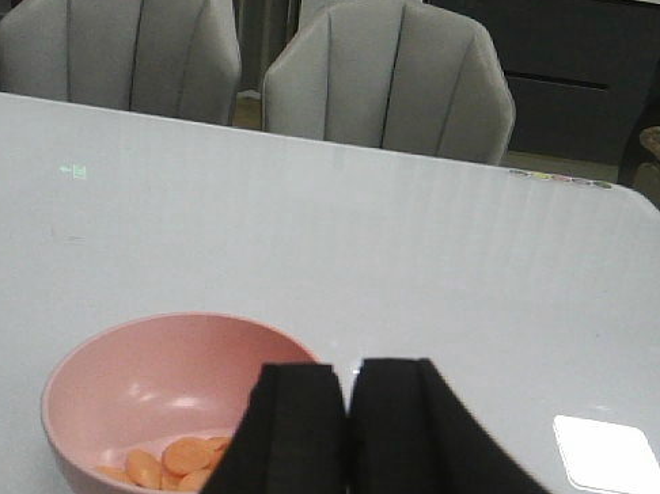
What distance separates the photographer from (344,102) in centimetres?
133.1

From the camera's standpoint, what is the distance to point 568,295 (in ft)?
1.953

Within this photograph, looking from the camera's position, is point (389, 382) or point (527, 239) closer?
point (389, 382)

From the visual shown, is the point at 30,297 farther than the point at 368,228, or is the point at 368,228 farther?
the point at 368,228

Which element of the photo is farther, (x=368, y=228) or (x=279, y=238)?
(x=368, y=228)

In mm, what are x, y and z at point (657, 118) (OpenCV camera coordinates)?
(983, -385, 2008)

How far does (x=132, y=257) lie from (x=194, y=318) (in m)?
0.197

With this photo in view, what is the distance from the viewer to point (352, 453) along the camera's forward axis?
101 millimetres

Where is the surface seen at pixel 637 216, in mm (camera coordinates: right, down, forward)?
(361, -36, 788)

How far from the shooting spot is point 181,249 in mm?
578

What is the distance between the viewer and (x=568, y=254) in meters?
0.674

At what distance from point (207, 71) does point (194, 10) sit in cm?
13.7

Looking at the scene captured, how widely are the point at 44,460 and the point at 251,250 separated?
27.7cm

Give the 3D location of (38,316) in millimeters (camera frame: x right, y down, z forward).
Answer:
(-200, 48, 463)

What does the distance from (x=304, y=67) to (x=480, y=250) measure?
73.8 centimetres

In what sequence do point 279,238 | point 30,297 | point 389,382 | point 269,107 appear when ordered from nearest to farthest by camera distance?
1. point 389,382
2. point 30,297
3. point 279,238
4. point 269,107

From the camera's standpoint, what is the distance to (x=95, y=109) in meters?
0.914

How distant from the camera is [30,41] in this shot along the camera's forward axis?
1294 mm

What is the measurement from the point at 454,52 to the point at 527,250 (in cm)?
73.2

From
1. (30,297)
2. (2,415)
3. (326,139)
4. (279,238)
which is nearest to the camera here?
(2,415)

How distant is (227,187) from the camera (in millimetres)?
720

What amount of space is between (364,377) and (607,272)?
23.53 inches

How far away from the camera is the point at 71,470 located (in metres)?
0.277
